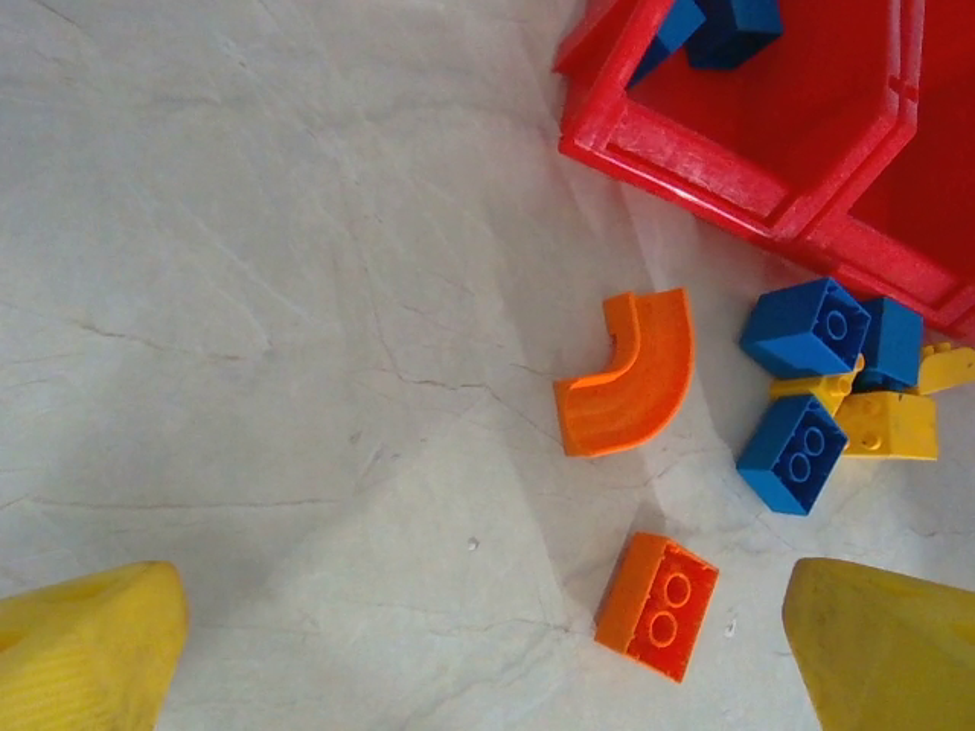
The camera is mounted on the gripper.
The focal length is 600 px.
Which of the curved orange lego seen at 614,410 or the glossy blue four-stud brick seen at 895,335 would come nearer the other if slid rightward in the camera's view?
=> the curved orange lego
Quick one: tapping the curved orange lego seen at 614,410 to move it nearer the glossy blue four-stud brick seen at 895,335. right or left side, as seen in the image?
=> left
